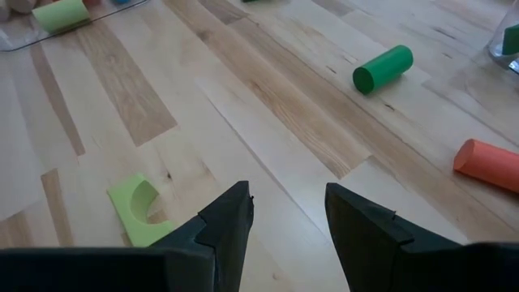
What distance is there between the green cylinder seen at [382, 68] and the orange cylinder seen at [489, 165]?
(A) 26 cm
(B) 108 cm
(C) 53 cm
(D) 13 cm
=> (D) 13 cm
What width must the gripper clear to close on the green cylinder seen at [382, 68]?
(A) 3 cm
(B) 2 cm
=> (A) 3 cm
farther from camera: the orange cylinder seen at [489, 165] or the green cylinder seen at [382, 68]?
(A) the green cylinder
(B) the orange cylinder
=> (A) the green cylinder
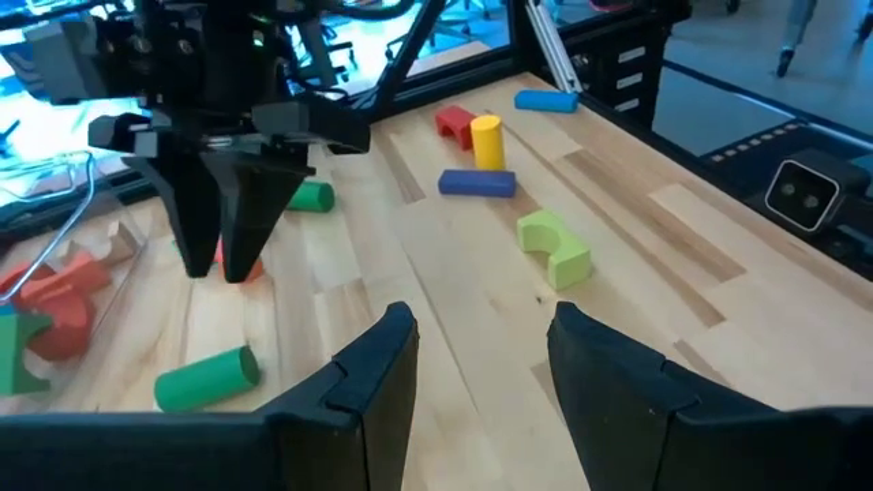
What distance is there between the green cylinder seen at [205, 379] and the light-green arch seen at [554, 248]?
(A) 27 cm
(B) 40 cm
(C) 58 cm
=> (A) 27 cm
farther from camera: the yellow cylinder seen at [486, 141] or the green cylinder seen at [205, 379]?
(A) the green cylinder
(B) the yellow cylinder
=> (B) the yellow cylinder
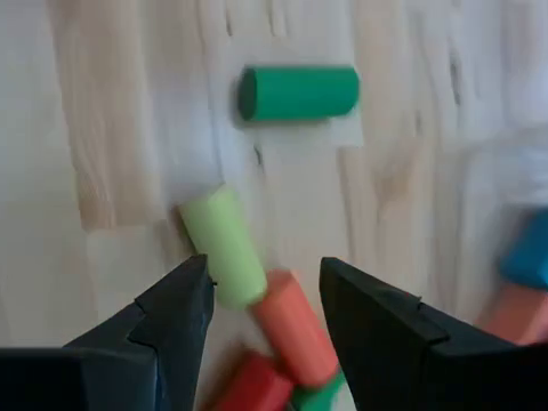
What distance is there between the pale-green cylinder seen at [223, 247] and the green cylinder seen at [300, 93]?
(A) 4 cm
(B) 2 cm
(C) 9 cm
(D) 19 cm
=> (C) 9 cm
